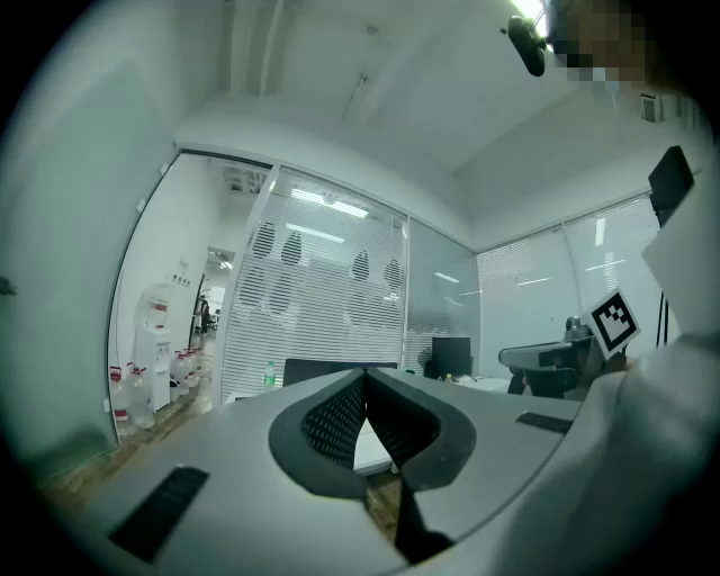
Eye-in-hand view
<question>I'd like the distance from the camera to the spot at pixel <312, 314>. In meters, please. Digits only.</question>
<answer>1.078</answer>
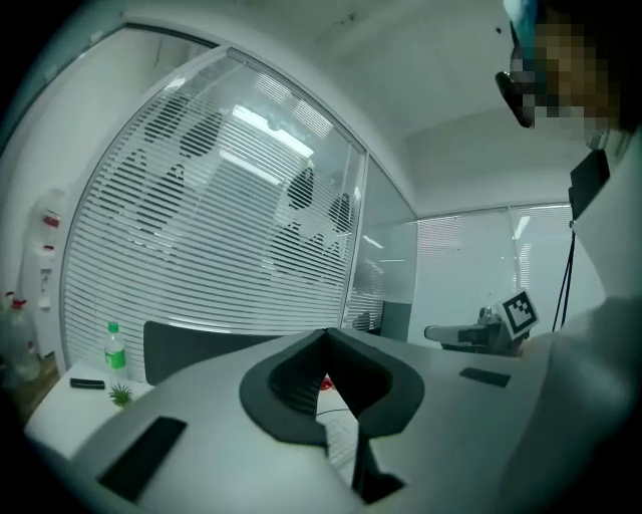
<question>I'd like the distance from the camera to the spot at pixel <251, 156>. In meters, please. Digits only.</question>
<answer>0.558</answer>
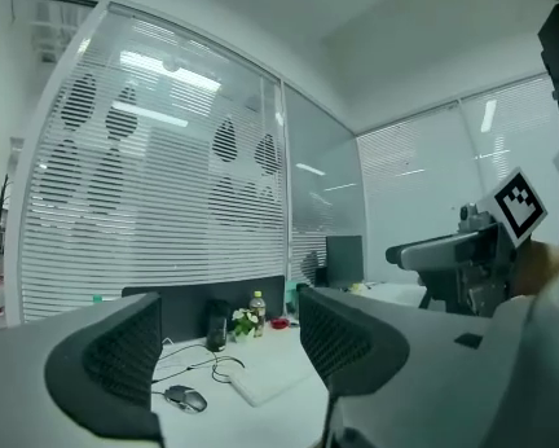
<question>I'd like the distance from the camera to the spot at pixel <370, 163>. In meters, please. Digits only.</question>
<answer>2.086</answer>
